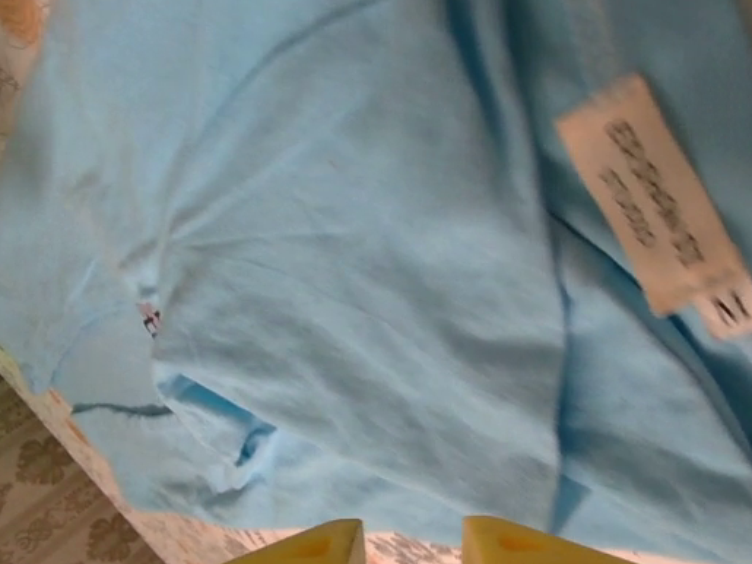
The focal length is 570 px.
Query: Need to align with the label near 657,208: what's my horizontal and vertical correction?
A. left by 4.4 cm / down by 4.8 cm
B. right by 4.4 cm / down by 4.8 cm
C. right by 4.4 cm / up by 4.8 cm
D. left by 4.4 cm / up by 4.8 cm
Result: C.
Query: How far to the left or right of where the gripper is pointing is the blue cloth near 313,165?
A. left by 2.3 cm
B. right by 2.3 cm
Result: A.
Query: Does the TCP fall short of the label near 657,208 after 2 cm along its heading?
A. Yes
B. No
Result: A.
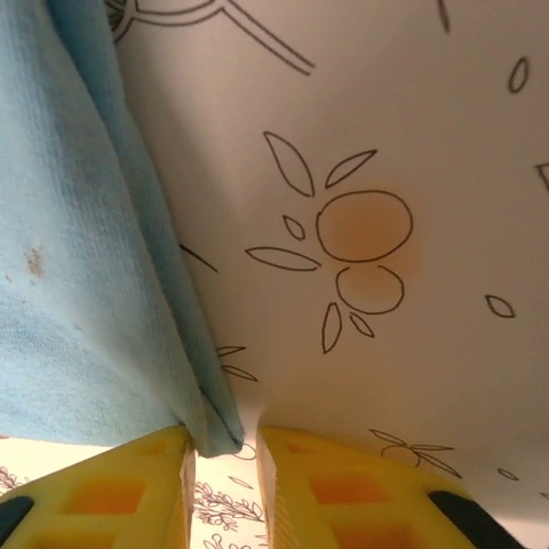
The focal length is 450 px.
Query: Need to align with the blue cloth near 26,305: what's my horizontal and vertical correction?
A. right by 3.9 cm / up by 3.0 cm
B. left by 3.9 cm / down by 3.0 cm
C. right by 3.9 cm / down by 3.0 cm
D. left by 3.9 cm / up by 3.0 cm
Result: D.
